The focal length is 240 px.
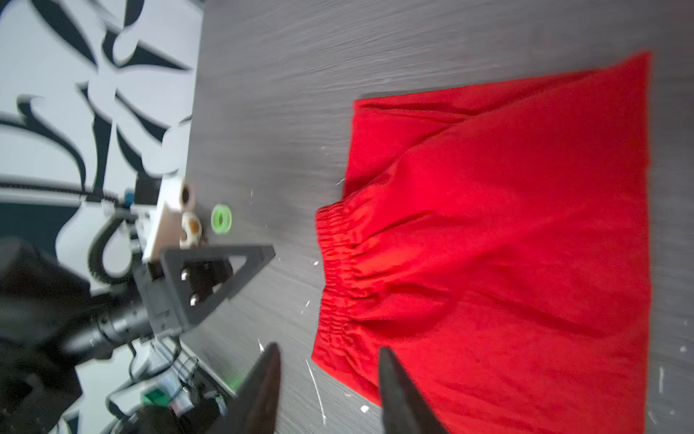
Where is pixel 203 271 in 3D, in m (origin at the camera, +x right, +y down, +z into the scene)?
(-0.122, 0.046, 0.230)

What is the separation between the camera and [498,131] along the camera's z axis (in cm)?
21.0

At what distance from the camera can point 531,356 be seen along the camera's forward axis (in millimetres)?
189

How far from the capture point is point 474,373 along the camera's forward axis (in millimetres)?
205

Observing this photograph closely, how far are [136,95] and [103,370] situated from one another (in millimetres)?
582

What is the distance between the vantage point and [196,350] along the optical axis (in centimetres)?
51.7

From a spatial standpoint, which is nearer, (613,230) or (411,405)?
(411,405)

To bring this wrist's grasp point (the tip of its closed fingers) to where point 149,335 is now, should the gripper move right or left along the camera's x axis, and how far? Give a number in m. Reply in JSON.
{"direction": "left", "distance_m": 0.170}

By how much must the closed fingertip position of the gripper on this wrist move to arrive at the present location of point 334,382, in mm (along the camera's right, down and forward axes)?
(3, 154, 231)

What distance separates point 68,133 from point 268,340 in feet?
1.690

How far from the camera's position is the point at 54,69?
1.398ft

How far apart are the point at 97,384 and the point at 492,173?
84.2 centimetres

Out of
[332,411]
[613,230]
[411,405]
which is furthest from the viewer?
[332,411]

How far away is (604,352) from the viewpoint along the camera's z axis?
0.169 metres

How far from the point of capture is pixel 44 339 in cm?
18.8

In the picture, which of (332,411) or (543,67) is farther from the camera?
(332,411)

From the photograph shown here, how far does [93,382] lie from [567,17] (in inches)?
37.31

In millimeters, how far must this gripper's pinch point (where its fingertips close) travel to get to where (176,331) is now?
174

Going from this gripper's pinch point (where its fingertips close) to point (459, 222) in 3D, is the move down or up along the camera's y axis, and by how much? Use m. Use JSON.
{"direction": "up", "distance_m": 0.047}

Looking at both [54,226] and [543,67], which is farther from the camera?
[54,226]

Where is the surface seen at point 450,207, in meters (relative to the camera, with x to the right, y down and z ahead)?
(0.107, -0.010, 0.220)

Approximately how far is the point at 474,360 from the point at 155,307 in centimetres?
27.2

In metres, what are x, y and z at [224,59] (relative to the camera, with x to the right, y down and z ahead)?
(-0.216, -0.300, 0.487)

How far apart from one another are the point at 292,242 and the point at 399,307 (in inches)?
7.65

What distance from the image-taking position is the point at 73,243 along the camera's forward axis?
48.2 cm

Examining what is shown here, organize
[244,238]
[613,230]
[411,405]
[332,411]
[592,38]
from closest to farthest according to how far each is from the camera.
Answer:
1. [411,405]
2. [613,230]
3. [592,38]
4. [332,411]
5. [244,238]

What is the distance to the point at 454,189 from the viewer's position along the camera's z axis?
0.219 metres
